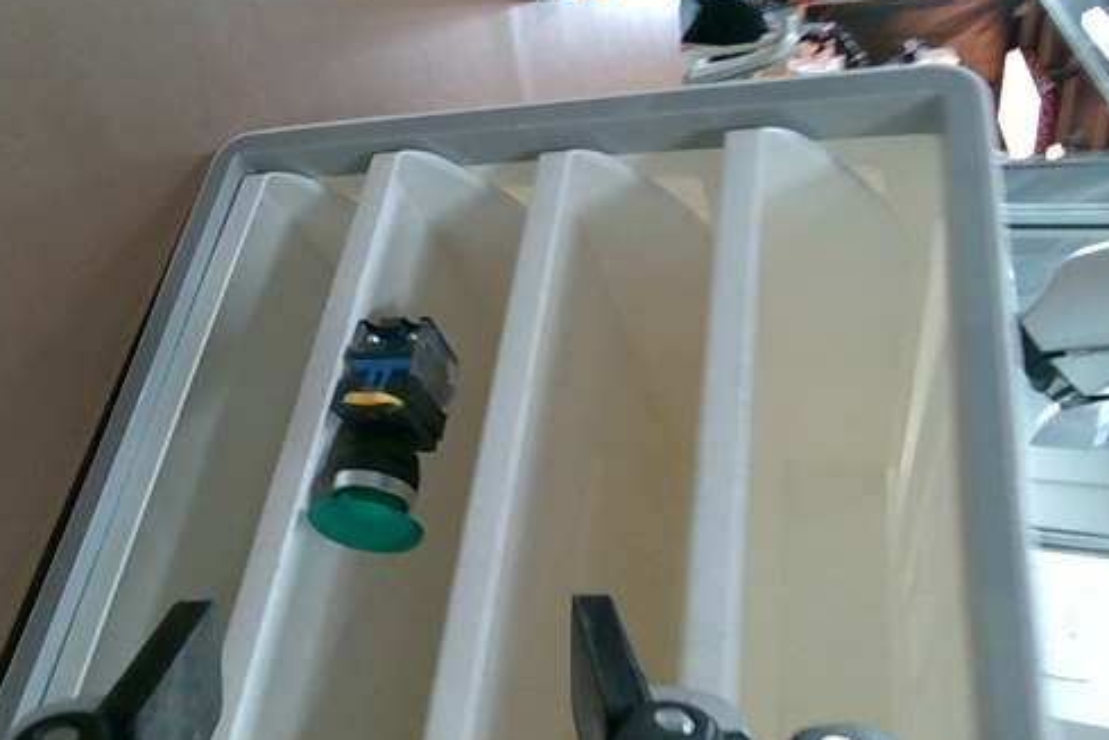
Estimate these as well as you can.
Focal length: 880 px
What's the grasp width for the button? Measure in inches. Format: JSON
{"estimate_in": 1.4}
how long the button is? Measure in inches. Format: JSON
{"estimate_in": 3.1}
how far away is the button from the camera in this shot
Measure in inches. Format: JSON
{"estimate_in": 11.6}
